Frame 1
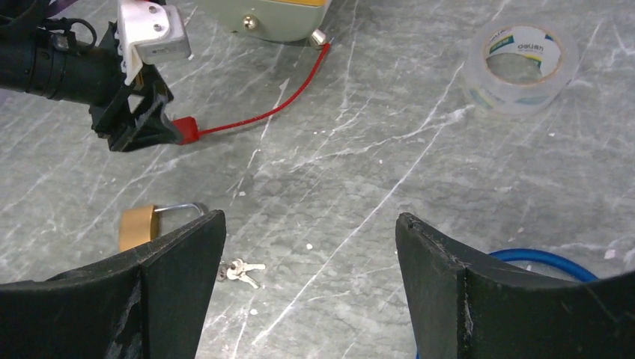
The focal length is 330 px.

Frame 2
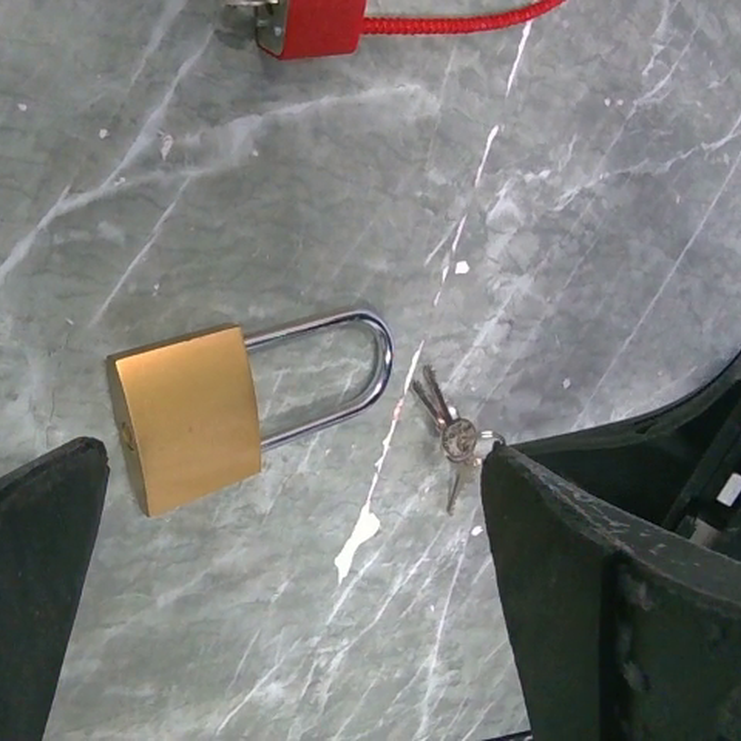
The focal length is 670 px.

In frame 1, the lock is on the left.
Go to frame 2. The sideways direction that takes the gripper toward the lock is left.
